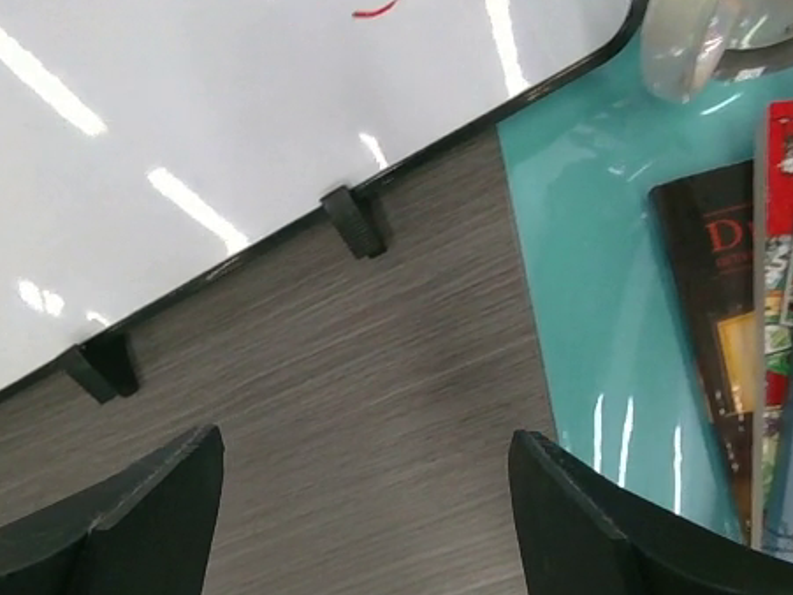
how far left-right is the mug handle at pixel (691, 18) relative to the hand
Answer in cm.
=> 9.6 centimeters right, more or less.
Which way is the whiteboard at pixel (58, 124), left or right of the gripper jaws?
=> left
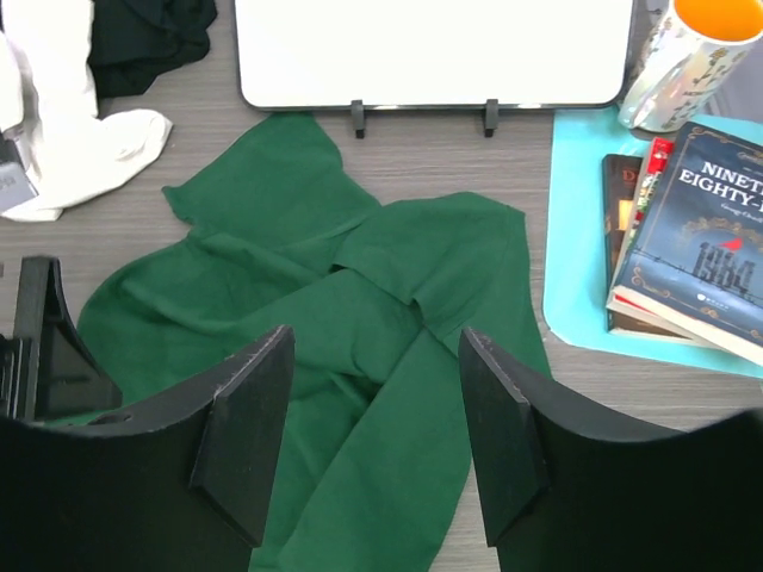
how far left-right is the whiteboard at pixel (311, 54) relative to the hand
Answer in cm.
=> 7.6 centimeters left, more or less.
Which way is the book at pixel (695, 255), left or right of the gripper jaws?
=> right
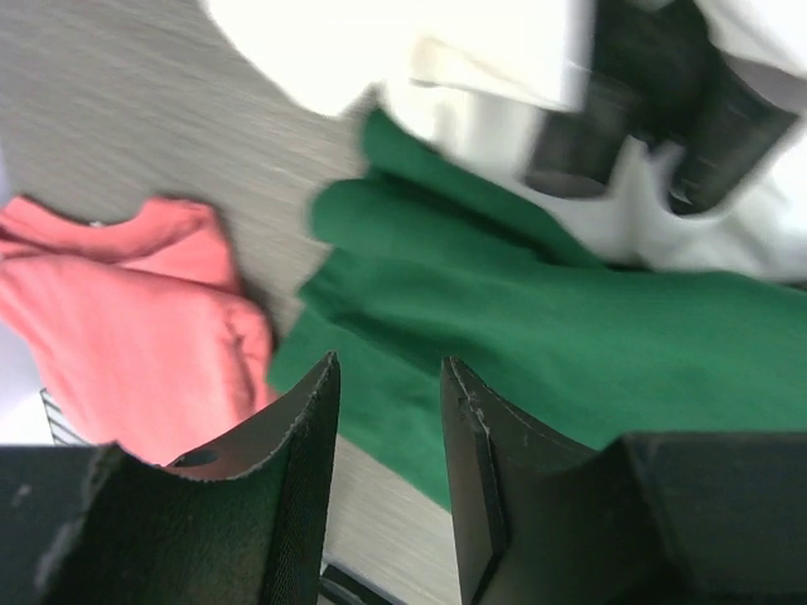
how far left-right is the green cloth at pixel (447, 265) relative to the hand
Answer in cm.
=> 1.9 centimeters right, more or less.
